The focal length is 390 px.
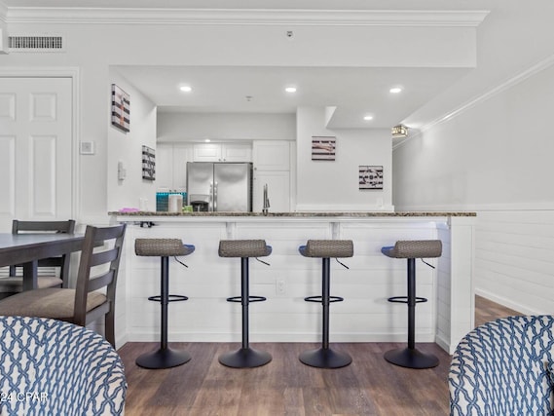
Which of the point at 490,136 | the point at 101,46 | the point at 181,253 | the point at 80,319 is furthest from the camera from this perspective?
the point at 490,136

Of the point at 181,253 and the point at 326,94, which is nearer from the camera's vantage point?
the point at 181,253

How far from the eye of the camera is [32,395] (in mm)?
1001

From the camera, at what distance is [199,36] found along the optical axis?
3088 millimetres

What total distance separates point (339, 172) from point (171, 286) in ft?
10.7

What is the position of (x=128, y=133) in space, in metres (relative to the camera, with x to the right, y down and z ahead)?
(-1.34, -0.66, 3.51)

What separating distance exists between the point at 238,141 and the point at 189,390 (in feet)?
14.9

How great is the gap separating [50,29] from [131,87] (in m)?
0.73

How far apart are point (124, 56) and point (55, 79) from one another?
58cm

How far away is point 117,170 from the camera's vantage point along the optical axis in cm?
326

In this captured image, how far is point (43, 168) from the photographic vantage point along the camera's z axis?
3115 mm

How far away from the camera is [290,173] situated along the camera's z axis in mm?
6176

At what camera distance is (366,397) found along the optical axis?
219 cm

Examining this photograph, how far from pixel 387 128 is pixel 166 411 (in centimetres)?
473

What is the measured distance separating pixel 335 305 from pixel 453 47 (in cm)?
228

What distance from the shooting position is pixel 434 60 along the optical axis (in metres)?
3.05

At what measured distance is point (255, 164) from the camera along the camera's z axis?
6181 millimetres

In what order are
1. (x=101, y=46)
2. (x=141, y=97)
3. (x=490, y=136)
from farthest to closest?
(x=490, y=136) > (x=141, y=97) > (x=101, y=46)

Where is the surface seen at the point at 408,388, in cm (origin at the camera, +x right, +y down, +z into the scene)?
(79, 108, 230)

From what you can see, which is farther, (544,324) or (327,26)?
(327,26)

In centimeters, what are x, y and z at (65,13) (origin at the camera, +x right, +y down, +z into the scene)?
(-165, -153, 308)

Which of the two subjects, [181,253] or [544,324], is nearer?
[544,324]

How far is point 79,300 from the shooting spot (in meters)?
1.94
